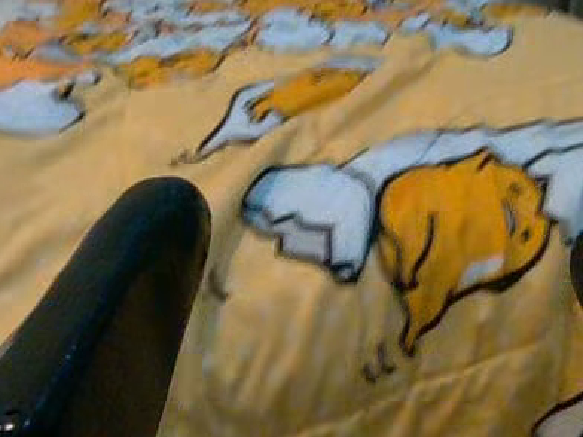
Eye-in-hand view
Query: What is the distance between the camera and pixel (122, 317)? (Unit: inches) Just the number.
Result: 2.8
Query: Okay, pixel (31, 116) versus pixel (177, 213): which one's closer to the camera?
Result: pixel (177, 213)
Query: Which of pixel (545, 391) and pixel (168, 245) is the camera farther from?
Result: pixel (545, 391)
Query: From the camera, how far is pixel (40, 31)? (Unit: inches) Just the number.
Result: 35.7
